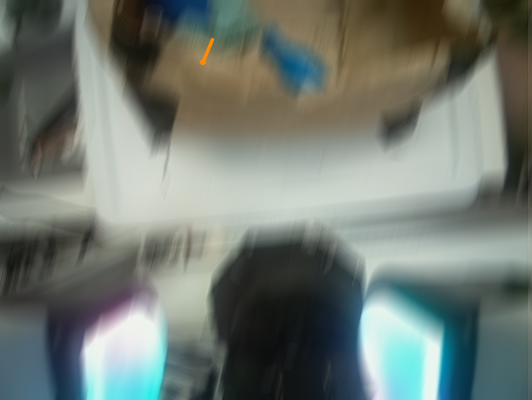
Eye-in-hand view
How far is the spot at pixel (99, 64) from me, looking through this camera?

25 cm.

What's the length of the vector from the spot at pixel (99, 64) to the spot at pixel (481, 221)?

40 cm.

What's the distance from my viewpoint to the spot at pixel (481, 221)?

25 cm.

